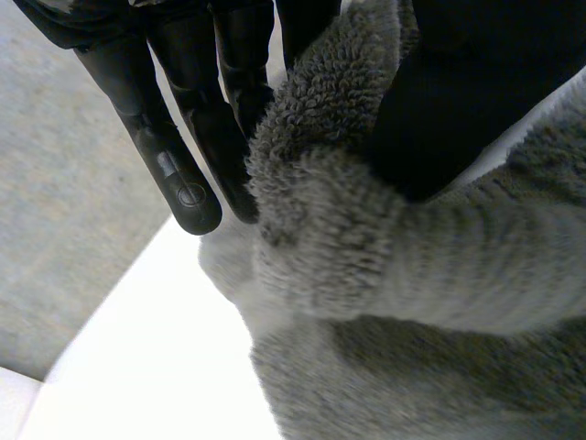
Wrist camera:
- Measure how far the surface at <74, 59> and the surface at <53, 419> are from each other. I need it in centimeters. Just the number.
= 48.6
- Find the depth of the surface at <96, 147>. I need it in centimeters. Just the number.
= 56.9
- How much farther off is the surface at <103, 280> than the surface at <53, 419>? I need it in centimeters. Just the number.
= 22.2
